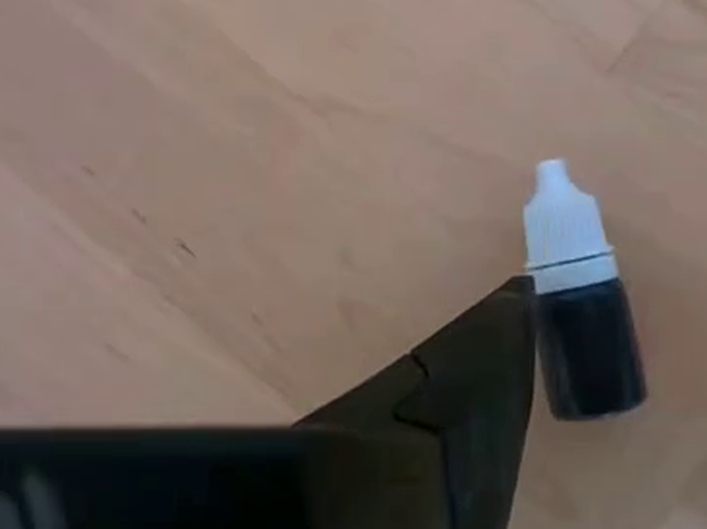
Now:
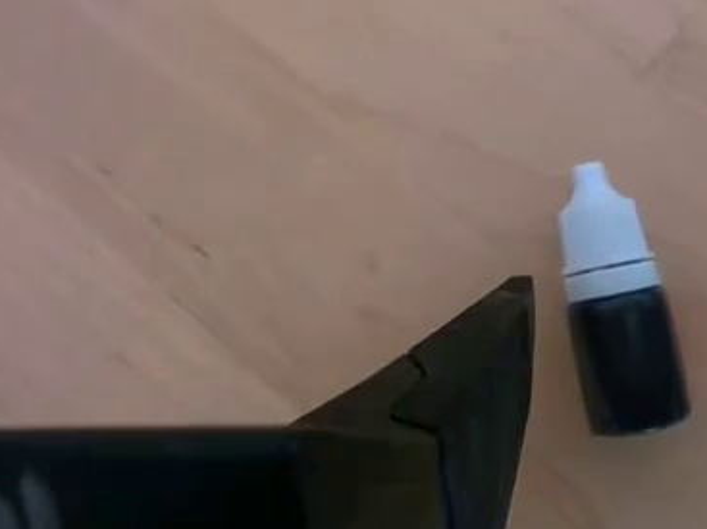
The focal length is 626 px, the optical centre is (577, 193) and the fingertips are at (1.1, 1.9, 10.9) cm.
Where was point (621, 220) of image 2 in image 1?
[582, 216]
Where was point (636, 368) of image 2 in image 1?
[596, 356]
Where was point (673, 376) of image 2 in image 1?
[630, 363]
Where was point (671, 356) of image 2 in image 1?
[629, 345]
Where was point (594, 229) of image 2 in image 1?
[556, 225]
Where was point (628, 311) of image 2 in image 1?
[588, 303]
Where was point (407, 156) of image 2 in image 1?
[381, 156]
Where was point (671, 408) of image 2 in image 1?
[627, 393]
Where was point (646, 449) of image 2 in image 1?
[605, 431]
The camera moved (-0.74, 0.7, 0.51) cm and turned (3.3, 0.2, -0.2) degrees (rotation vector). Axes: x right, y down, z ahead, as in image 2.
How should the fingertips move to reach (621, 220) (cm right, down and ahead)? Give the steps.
Same point in image 1: (582, 216)
Lens distortion: small
Without the rotation = (582, 216) rotated by (-3.3, -0.2, 0.2) degrees = (580, 252)
Disparity in x = 580 - 621 = -41 px
Pixels from centre = 580 - 577 = 3 px
Depth = (focal length * move right - pixels from centre * move ahead) / disparity = (626 * (-0.74) - 3 * 0.51) / (-41) = (-463.24 - 1.53) / (-41) = -464.77 / (-41) = 11.3 cm
Right of the camera = (x - centre x) * depth / focal length = (621 - 577) * 11.3 / 626 = 0.8 cm
Down from the camera = (y - centre y) * depth / focal length = (220 - 193) * 11.3 / 626 = 0.5 cm
From the fingertips = (right, down, depth) - fingertips = (0.8, 0.5, 11.3) - (1.1, 1.9, 10.9) = (-0.3, -1.4, 0.4) cm
Is that point where the fingertips would close? maybe
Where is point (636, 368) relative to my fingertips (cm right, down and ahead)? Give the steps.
Same point in image 1: (596, 356)
Lens distortion: small
Without the rotation = (596, 356) rotated by (-3.3, -0.2, 0.2) degrees = (593, 395)
Disparity in x = 593 - 636 = -43 px
Pixels from centre = 593 - 577 = 16 px
Depth = (focal length * move right - pixels from centre * move ahead) / disparity = (626 * (-0.74) - 16 * 0.51) / (-43) = (-463.24 - 8.16) / (-43) = -471.4 / (-43) = 11.0 cm
Right of the camera = (x - centre x) * depth / focal length = (636 - 577) * 11.0 / 626 = 1.0 cm
Down from the camera = (y - centre y) * depth / focal length = (368 - 193) * 11.0 / 626 = 3.1 cm
From the fingertips = (right, down, depth) - fingertips = (1.0, 3.1, 11.0) - (1.1, 1.9, 10.9) = (-0.1, 1.2, 0.1) cm
Is that point where the fingertips would close? maybe
